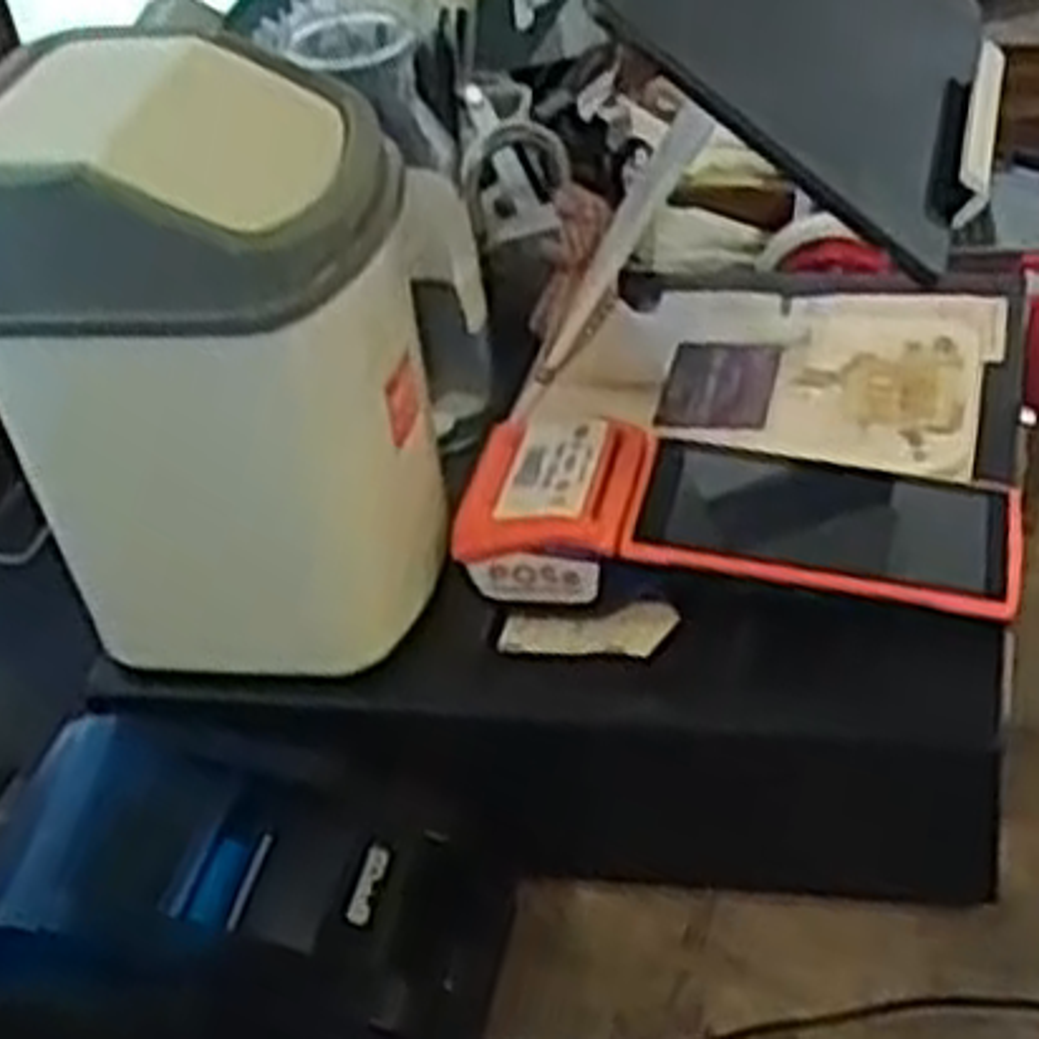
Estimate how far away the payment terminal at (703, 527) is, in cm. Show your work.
Endpoints: (467, 484), (1025, 545)
Physical size ~ 22.2 cm
Size in the image = sqrt((1025 - 467)**2 + (545 - 484)**2) = 561 px
Focal length ~ 1780 px
Distance from the camera = focal length * physical size / size in the image = 1780 * 22.2 / 561 = 70.4 cm
